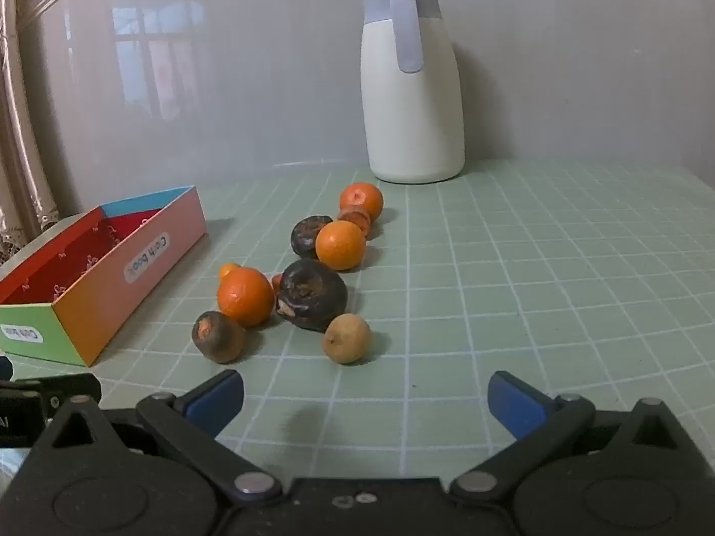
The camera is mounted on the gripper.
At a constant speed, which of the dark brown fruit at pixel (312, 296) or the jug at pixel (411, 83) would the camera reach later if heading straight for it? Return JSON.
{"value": "the jug"}
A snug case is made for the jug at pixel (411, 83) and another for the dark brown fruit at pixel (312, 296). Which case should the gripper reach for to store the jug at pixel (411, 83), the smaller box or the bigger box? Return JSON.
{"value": "the bigger box"}
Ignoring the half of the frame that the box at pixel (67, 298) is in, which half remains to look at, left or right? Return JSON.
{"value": "right"}
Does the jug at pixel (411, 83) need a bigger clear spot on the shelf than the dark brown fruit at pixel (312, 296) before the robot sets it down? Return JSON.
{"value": "yes"}
